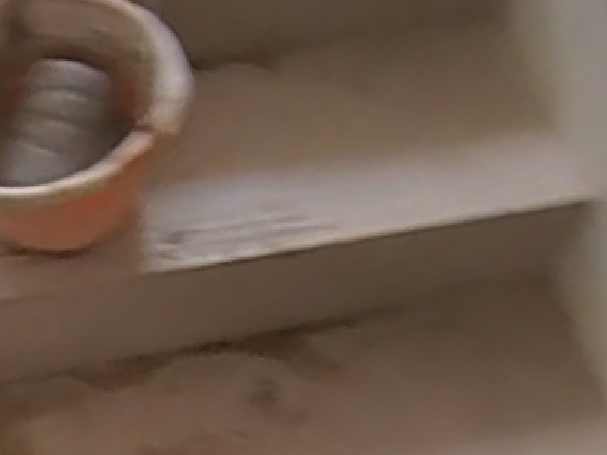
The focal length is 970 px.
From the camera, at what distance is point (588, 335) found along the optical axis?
3.894 ft

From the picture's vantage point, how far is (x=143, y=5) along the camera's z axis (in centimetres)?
88.5

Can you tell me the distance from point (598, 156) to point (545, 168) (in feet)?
0.209

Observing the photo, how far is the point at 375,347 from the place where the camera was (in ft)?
3.886

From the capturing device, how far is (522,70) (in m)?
1.088

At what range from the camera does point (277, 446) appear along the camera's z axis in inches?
44.26

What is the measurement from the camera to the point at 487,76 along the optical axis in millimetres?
1114

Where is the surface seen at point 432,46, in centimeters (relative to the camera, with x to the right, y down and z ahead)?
(14.5, -20.5, 110.0)

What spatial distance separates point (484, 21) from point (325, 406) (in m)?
0.479

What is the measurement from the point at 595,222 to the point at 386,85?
0.283 m

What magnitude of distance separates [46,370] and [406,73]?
532 mm

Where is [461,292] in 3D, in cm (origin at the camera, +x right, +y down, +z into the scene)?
(18.9, 7.7, 117.7)

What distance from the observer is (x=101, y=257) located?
1.004 metres

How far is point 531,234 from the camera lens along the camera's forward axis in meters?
1.107

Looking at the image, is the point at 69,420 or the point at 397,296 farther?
the point at 397,296

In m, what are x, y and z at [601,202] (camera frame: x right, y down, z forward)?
(0.319, -0.027, 1.058)

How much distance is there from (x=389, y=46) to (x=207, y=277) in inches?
13.32

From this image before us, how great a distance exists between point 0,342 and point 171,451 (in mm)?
219

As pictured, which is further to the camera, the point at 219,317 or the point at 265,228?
the point at 219,317

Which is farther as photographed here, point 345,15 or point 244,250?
point 345,15

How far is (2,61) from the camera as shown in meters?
0.892
